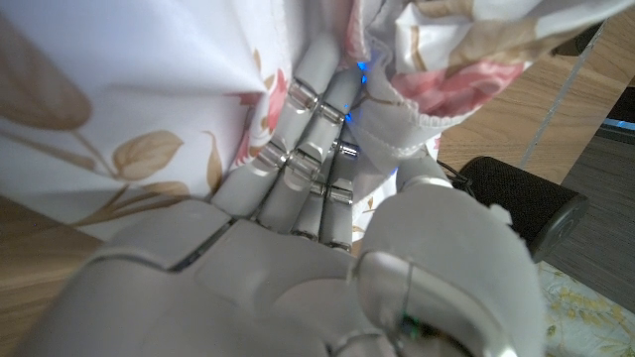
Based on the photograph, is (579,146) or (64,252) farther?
(579,146)

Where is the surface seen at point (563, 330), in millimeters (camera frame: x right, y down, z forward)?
(561, 309, 511)

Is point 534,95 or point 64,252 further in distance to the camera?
point 534,95

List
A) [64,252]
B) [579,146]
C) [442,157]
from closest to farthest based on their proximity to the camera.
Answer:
[64,252] < [442,157] < [579,146]

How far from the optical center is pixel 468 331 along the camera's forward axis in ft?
0.148

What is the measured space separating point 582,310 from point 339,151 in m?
0.796

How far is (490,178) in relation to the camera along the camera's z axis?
0.834ft

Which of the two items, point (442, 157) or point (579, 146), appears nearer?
point (442, 157)

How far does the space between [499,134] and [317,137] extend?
271mm

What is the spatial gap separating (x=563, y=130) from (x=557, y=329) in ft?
1.565

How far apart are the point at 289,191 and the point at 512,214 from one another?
0.832 ft

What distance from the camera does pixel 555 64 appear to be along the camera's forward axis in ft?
0.803

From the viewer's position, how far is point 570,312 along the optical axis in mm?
530

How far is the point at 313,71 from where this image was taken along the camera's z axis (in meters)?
0.090

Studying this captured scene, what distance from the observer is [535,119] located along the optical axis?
0.914 feet

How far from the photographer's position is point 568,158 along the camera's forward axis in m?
0.367

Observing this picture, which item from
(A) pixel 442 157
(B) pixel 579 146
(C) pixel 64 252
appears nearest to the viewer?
(C) pixel 64 252

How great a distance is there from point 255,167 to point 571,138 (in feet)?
1.590

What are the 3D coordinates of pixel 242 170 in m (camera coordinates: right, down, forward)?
(-0.031, -0.006, 0.088)

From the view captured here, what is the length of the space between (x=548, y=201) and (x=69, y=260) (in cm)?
38.6

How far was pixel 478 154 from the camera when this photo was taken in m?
0.263

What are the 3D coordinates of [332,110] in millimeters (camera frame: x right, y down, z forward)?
(5, -32, 99)

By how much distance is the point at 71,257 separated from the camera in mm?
139
